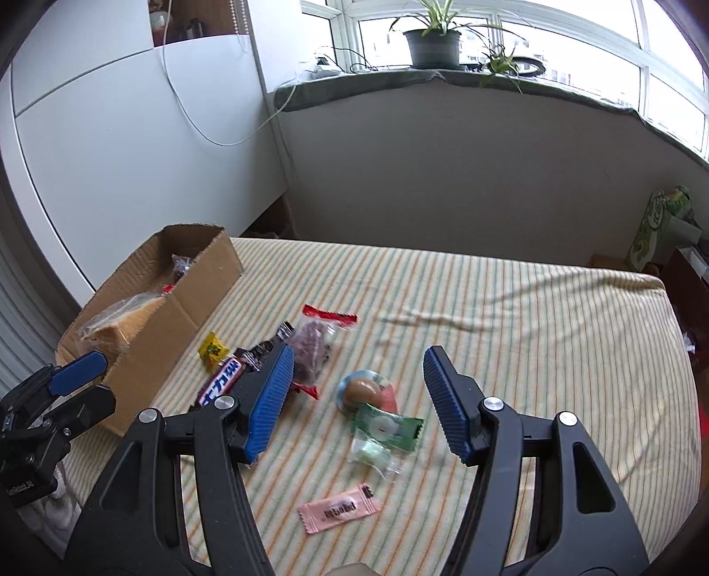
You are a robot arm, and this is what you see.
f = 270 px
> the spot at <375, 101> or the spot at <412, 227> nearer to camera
The spot at <375, 101>
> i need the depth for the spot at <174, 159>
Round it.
42cm
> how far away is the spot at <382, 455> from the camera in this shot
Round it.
16cm
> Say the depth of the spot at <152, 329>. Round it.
20cm
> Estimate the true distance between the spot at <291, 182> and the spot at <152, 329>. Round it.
69cm
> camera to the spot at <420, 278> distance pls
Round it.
27cm
